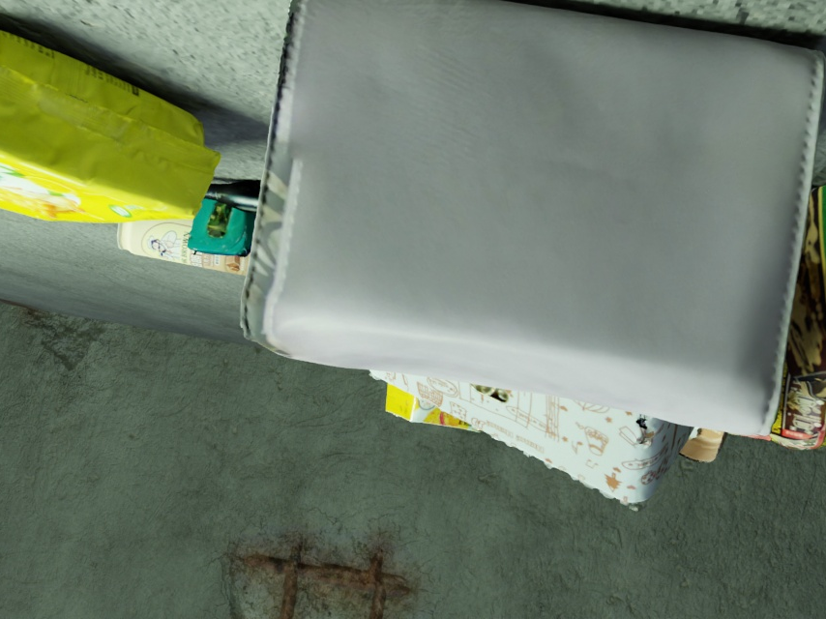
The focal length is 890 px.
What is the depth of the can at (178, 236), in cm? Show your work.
Edges: (117, 226), (248, 250)
Physical size ≈ 11.4 cm
Size in pixels = √((248 - 117)² + (250 - 226)²) = 133 px
Depth = focal length · physical size / size in pixels = 890 · 11.4 / 133 = 76.3 cm
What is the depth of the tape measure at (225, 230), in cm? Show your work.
Edges: (192, 222), (252, 237)
Physical size ≈ 4.9 cm
Size in pixels = √((252 - 192)² + (237 - 222)²) = 62 px
Depth = focal length · physical size / size in pixels = 890 · 4.9 / 62 = 70.3 cm
